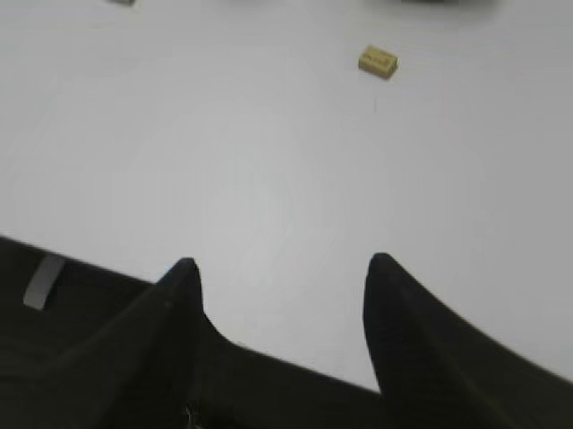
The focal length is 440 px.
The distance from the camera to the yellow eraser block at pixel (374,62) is 41.1 centimeters.
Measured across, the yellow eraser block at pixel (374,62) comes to 2.3 centimeters.
